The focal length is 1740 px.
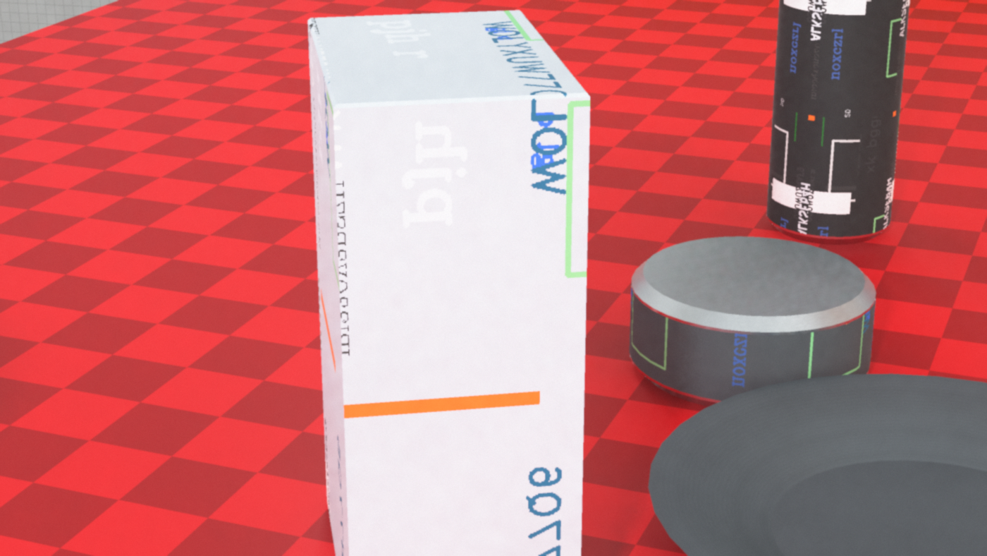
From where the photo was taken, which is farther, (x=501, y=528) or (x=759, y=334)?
(x=759, y=334)

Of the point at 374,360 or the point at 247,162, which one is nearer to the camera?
the point at 374,360

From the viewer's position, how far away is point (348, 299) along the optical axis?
1.343 ft

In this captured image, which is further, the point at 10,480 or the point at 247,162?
the point at 247,162

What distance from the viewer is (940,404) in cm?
56.0

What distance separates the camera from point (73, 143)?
2.870 ft

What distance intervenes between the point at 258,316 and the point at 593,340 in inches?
5.07

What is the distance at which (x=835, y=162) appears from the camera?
72.0 cm

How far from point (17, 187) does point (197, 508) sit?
334 millimetres

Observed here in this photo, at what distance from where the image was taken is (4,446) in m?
0.563

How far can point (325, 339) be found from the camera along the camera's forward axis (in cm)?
48.3

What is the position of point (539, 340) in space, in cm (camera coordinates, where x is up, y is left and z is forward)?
(-1.5, -1.1, 42.1)

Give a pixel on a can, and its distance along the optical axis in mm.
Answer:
(747,316), 574 mm

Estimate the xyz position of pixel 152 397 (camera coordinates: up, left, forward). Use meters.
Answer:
(-0.041, 0.117, 0.597)

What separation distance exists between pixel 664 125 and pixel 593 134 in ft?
0.134

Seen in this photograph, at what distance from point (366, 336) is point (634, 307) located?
20.8 cm

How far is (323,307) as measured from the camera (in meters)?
0.484

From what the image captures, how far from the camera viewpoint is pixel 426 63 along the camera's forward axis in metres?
0.426
